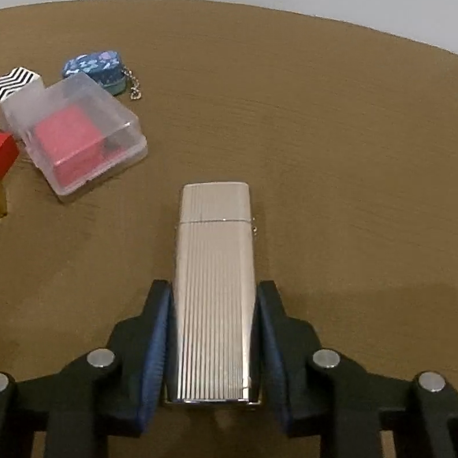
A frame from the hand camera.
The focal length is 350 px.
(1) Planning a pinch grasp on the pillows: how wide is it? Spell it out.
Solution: not in view
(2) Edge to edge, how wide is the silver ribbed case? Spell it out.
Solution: one inch
